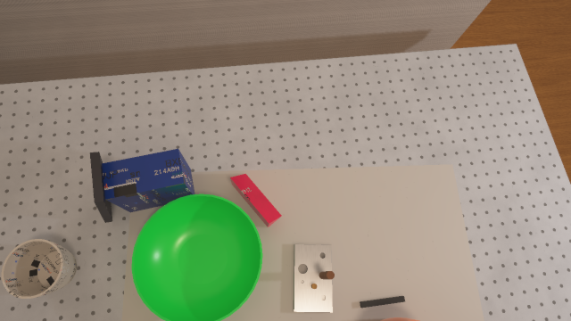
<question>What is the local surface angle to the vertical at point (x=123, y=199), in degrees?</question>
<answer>About 2°</answer>
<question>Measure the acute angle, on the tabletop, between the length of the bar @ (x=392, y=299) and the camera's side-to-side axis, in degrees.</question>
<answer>About 7°</answer>
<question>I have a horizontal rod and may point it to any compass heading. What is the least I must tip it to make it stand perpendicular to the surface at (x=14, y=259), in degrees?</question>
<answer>About 5°</answer>
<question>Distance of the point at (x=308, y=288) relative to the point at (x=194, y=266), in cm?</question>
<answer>About 17 cm</answer>
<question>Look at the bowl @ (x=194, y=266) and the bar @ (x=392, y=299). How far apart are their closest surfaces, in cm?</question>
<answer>About 16 cm</answer>
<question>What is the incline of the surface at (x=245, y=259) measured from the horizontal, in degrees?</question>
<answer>About 42°</answer>
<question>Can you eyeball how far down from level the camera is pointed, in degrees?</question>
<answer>About 71°</answer>
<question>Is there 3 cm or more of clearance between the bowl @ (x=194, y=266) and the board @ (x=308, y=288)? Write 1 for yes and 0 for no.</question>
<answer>1</answer>
